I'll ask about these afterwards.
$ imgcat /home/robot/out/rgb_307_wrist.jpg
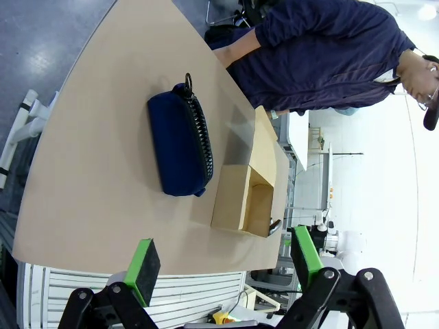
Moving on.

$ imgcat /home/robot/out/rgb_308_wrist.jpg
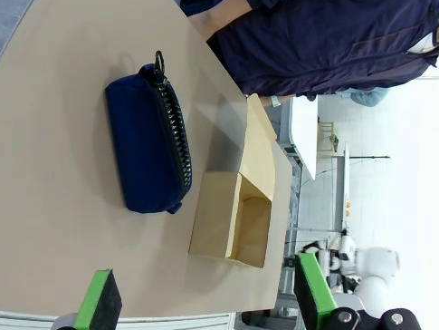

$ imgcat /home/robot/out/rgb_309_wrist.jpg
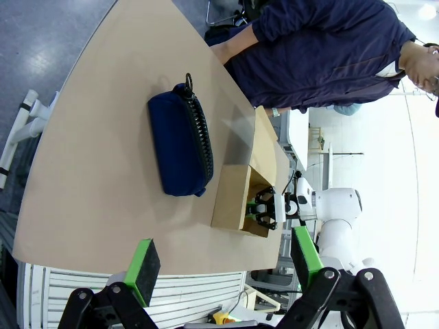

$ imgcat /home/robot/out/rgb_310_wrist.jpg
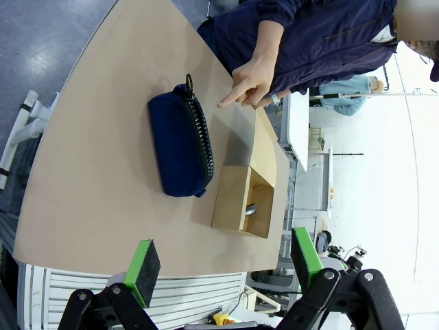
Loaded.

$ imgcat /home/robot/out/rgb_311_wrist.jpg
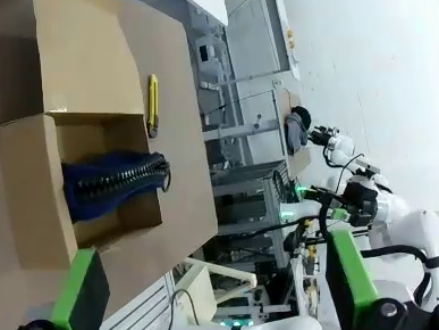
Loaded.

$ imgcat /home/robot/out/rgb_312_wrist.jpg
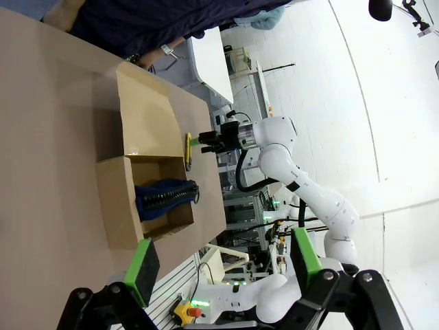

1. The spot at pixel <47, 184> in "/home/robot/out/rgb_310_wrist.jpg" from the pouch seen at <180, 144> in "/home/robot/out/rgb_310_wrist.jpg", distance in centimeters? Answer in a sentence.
The distance separating the spot at pixel <47, 184> in "/home/robot/out/rgb_310_wrist.jpg" and the pouch seen at <180, 144> in "/home/robot/out/rgb_310_wrist.jpg" is roughly 24.9 cm.
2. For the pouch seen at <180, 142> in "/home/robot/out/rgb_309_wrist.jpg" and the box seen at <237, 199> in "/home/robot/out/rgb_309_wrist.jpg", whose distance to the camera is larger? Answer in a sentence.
Of the pouch seen at <180, 142> in "/home/robot/out/rgb_309_wrist.jpg" and the box seen at <237, 199> in "/home/robot/out/rgb_309_wrist.jpg", the more remote from the camera is the box.
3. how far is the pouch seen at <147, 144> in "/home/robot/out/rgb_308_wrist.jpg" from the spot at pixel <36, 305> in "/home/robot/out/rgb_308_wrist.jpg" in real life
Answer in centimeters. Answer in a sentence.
The direct distance between the spot at pixel <36, 305> in "/home/robot/out/rgb_308_wrist.jpg" and the pouch seen at <147, 144> in "/home/robot/out/rgb_308_wrist.jpg" works out to 26.8 cm.
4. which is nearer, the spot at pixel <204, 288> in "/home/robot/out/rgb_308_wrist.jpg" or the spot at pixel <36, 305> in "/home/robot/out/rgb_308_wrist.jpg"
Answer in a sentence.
Looking at the spot at pixel <204, 288> in "/home/robot/out/rgb_308_wrist.jpg" and the spot at pixel <36, 305> in "/home/robot/out/rgb_308_wrist.jpg", what sits nearer the lens is the spot at pixel <36, 305> in "/home/robot/out/rgb_308_wrist.jpg".
